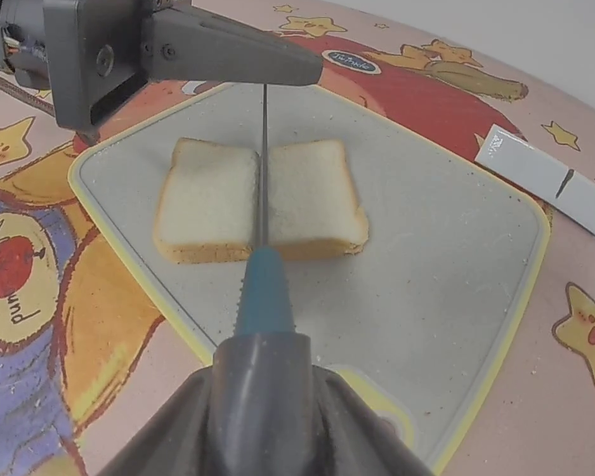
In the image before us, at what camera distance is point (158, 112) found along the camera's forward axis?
0.769 ft

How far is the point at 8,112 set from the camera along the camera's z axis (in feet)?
0.76

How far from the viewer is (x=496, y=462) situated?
11.2 cm

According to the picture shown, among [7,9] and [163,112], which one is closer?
[7,9]

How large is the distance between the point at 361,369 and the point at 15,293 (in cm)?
17.4

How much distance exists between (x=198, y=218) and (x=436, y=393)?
132 millimetres

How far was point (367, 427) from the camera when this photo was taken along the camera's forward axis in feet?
0.22

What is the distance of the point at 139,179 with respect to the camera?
0.607 feet

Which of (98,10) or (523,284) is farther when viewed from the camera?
(523,284)

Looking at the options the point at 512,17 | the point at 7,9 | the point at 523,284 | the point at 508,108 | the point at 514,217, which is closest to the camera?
the point at 7,9

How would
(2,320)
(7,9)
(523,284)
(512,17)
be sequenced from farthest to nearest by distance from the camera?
(512,17) → (523,284) → (2,320) → (7,9)

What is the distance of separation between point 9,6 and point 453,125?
0.30 m

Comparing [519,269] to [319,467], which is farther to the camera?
[519,269]

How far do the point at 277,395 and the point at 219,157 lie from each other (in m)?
0.15

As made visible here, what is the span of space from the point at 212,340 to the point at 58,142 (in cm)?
20.2

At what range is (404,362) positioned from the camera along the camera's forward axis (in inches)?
5.32

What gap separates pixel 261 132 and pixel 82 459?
20.9 centimetres

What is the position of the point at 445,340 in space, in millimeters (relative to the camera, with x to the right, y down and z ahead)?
(67, 47, 142)

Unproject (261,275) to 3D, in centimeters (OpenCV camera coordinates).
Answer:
(-0.9, 1.0, 8.5)

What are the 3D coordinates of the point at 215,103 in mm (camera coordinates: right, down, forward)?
(-63, -105, 239)

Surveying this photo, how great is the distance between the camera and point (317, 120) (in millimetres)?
232

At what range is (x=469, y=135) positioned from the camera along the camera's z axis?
24.1cm

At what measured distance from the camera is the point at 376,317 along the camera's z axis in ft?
0.48
